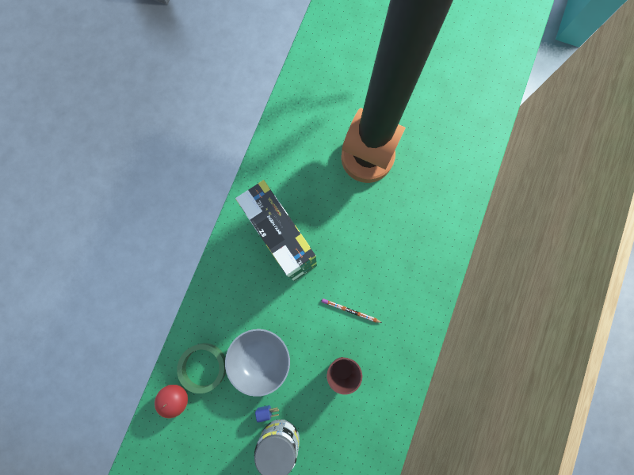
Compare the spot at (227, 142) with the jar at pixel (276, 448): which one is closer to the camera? The closer one is the jar at pixel (276, 448).
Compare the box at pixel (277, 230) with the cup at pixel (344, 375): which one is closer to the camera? The closer one is the box.
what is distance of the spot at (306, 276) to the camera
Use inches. That's 34.3 inches.
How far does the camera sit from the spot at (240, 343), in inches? The depth is 32.5 inches.
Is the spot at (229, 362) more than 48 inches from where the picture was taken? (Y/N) N
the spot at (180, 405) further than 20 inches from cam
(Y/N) Y
